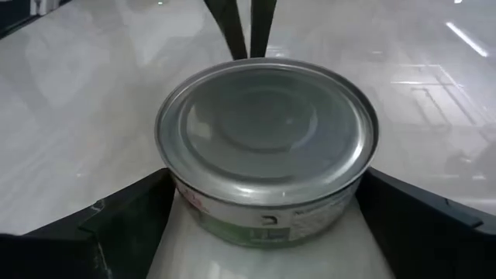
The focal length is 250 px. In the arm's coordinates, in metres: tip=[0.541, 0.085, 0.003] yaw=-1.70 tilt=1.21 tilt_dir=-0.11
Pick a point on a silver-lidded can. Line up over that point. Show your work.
Silver-lidded can: at (266, 139)
Where the gripper would land: (270, 181)
Offset right in the picture ≈ -0.002 m
Offset up in the picture ≈ 0.000 m
Picture right, in the arm's axes = (cos(yaw), sin(yaw)) = (cos(-1.70), sin(-1.70)) = (-0.129, -0.992)
Picture up, in the arm's axes = (-sin(yaw), cos(yaw)) = (0.992, -0.129)
Move = offset right × picture right + offset up × picture up = -0.002 × (-0.129, -0.992) + 0.000 × (0.992, -0.129) = (0.000, 0.002) m
Target = tip + move = (0.541, 0.085) + (0.000, 0.002) = (0.541, 0.087) m
Distance to move = √(0.000² + 0.002²) = 0.002 m
Already lined up (within 0.02 m)? 0.002 < 0.02, so yes
